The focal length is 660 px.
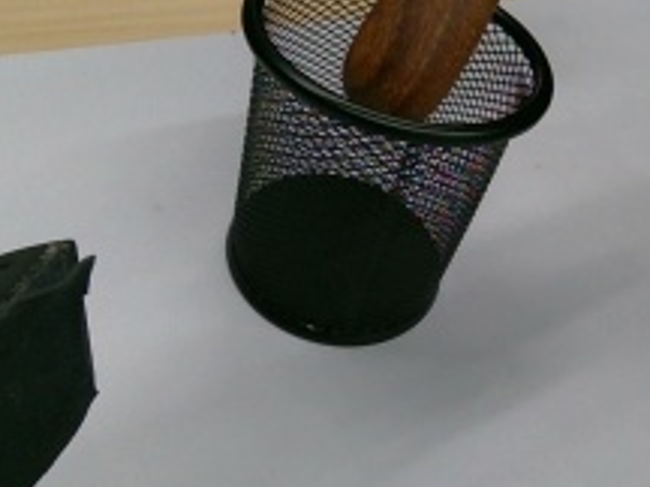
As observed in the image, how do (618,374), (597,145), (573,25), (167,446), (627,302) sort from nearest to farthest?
(167,446)
(618,374)
(627,302)
(597,145)
(573,25)

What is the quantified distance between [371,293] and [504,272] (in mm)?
82

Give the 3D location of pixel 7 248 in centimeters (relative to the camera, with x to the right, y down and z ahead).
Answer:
(-10.9, 0.2, 23.1)

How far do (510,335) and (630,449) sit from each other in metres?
0.058

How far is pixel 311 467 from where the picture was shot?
197 mm

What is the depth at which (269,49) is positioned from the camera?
0.167 meters

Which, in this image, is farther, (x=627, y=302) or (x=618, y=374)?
(x=627, y=302)

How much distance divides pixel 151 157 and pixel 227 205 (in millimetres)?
40

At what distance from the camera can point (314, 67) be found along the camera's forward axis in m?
0.224

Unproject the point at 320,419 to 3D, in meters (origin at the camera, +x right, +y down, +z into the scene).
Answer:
(-0.001, 0.057, 0.208)

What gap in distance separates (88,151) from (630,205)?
25.2 cm

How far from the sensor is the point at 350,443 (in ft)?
0.672

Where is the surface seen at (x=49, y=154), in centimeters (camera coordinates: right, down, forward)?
(-10.8, -3.5, 26.5)

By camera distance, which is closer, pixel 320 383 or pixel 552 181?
pixel 320 383

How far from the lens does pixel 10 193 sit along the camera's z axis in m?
0.248

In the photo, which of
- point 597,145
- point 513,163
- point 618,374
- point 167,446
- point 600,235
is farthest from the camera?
point 597,145

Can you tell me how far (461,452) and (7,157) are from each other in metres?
0.202

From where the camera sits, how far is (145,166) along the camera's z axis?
27.1 centimetres

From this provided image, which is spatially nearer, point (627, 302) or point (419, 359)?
point (419, 359)

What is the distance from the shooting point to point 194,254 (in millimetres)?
244

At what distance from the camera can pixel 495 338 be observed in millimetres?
244

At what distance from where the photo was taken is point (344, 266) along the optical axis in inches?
7.96

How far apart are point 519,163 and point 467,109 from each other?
0.116 meters
